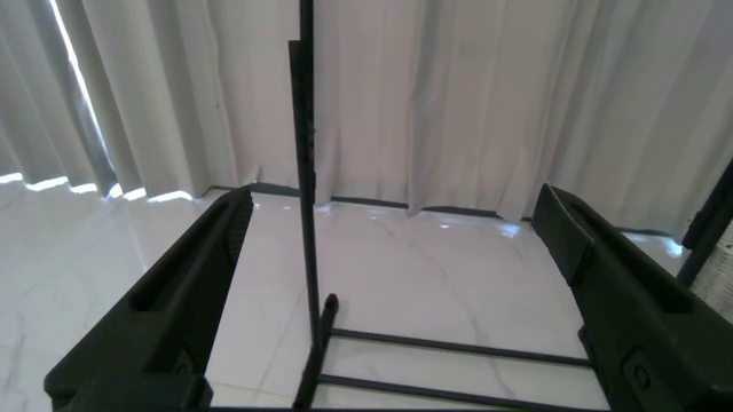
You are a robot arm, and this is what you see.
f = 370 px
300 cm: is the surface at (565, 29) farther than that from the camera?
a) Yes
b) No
b) No
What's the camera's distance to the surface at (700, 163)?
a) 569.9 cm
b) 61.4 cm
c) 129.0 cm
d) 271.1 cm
c) 129.0 cm
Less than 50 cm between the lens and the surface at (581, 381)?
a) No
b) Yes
a) No
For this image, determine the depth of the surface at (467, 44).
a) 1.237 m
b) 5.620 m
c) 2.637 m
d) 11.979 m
a) 1.237 m
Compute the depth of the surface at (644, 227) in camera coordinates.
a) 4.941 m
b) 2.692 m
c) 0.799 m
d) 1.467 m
d) 1.467 m
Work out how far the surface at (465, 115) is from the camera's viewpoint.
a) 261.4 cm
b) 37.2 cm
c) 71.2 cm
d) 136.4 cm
d) 136.4 cm
